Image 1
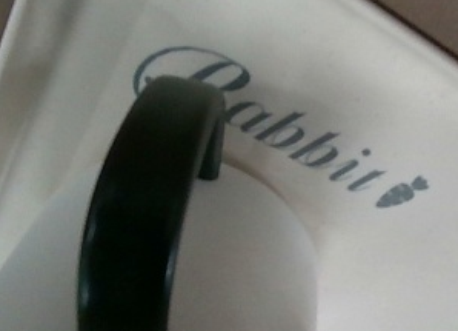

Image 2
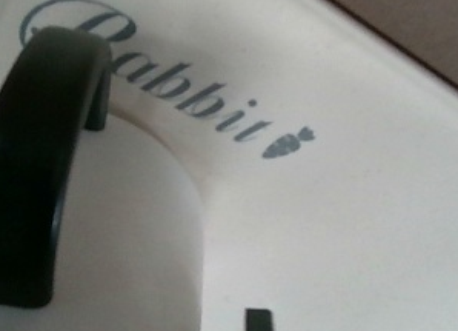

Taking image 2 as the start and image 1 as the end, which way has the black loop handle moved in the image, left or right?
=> Right.
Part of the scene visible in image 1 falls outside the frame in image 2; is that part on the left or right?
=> Left.
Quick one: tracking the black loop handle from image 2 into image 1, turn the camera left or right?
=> Right.
